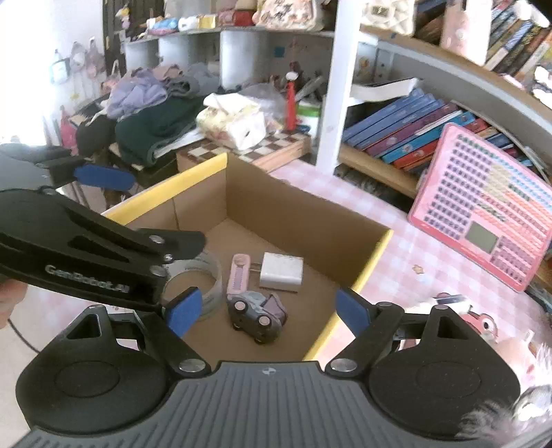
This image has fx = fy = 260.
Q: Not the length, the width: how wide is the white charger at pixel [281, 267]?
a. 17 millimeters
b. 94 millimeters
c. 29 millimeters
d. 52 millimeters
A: d.
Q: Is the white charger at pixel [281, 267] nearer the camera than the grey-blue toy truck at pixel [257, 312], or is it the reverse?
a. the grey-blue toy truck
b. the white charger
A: a.
